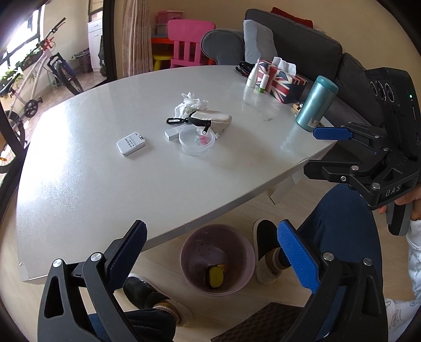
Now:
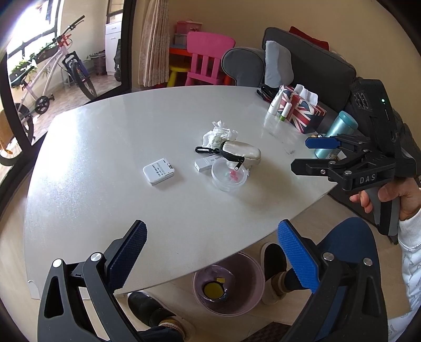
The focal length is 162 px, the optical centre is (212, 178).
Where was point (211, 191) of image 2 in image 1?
[180, 157]
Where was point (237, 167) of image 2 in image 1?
[205, 131]
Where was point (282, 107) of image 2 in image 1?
[260, 79]
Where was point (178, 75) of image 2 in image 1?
[162, 64]
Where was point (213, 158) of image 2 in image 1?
[183, 126]
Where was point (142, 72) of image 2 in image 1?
[126, 64]
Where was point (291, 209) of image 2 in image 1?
[267, 171]
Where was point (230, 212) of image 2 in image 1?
[199, 175]
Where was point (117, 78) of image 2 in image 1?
[103, 74]
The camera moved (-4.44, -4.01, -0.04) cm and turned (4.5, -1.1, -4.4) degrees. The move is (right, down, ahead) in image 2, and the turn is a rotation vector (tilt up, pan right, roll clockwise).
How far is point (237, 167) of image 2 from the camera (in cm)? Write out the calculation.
In image 1: (205, 131)
Lens distortion: small
With the camera's turn undone = (205, 131) rotated by (-4.5, 1.1, 4.4) degrees = (211, 144)
Shift in x = 211 - 237 = -26 px
Pixels from centre = 211 - 212 = -1 px
Depth = (focal length · move right - pixels from centre · move ahead) / shift = (162 · (-4.44) - (-1) · (-0.04)) / (-26) = (-719.28 - 0.04) / (-26) = -719.32 / (-26) = 27.7 cm
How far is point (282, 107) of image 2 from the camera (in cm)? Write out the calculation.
In image 1: (260, 79)
Lens distortion: too large to triangulate
Depth ≈ 47.6 cm
